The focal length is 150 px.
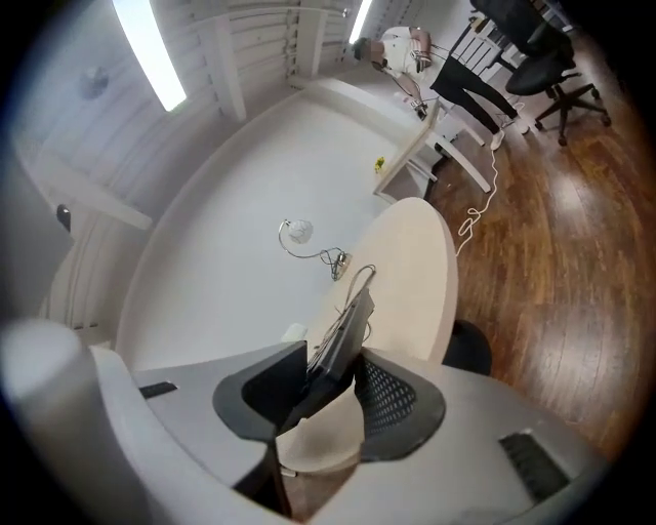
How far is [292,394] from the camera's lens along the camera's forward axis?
7.5 centimetres

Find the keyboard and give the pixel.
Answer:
(346, 328)

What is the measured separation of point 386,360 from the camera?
7.3cm

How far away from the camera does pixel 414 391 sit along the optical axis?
0.04m

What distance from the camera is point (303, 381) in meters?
0.09

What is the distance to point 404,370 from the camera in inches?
2.34

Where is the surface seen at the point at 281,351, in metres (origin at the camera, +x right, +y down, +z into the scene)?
(-0.027, 0.052, 0.079)

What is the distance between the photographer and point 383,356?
7.9 centimetres

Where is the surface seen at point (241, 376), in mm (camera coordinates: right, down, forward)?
(-35, 46, 48)

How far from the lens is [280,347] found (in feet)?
0.28

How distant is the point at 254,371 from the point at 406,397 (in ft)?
0.21

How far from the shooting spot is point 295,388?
0.258 ft
